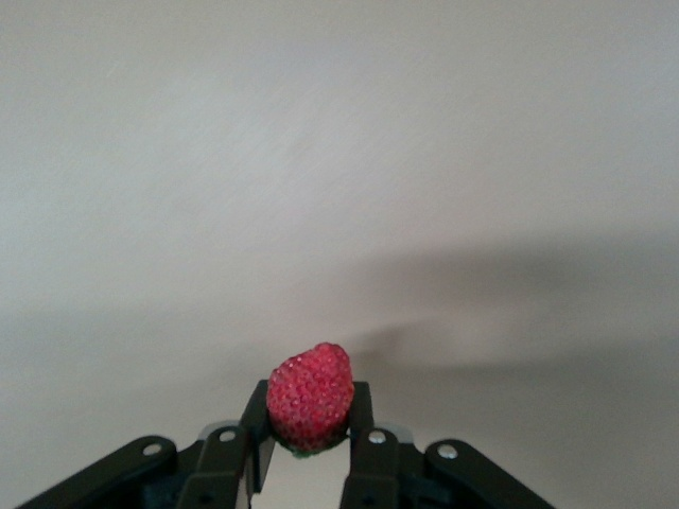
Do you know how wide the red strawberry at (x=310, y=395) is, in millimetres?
28

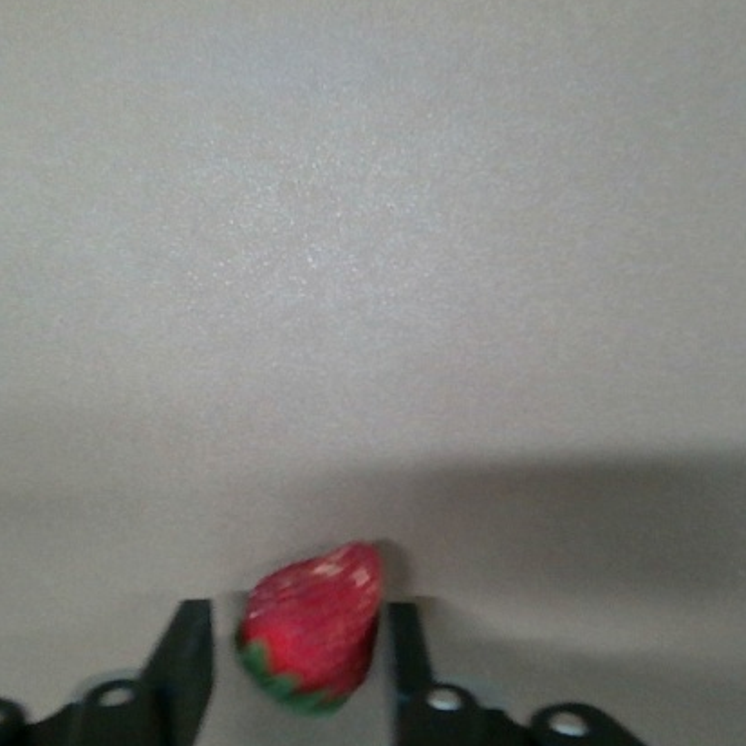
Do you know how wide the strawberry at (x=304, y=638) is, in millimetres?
27

